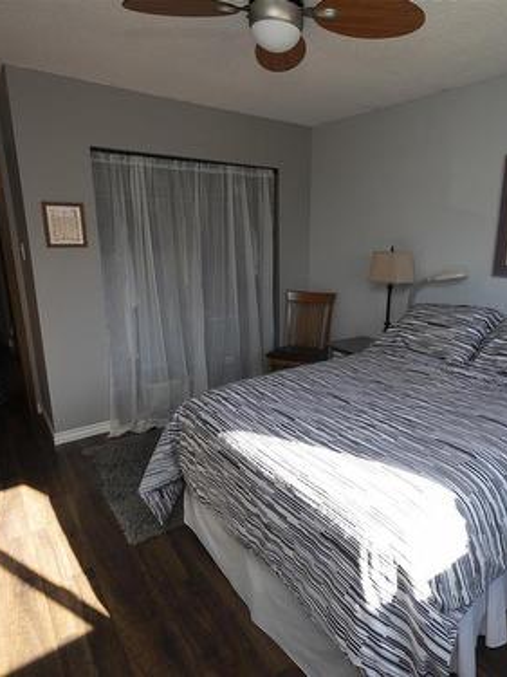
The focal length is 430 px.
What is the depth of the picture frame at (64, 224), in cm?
284.0
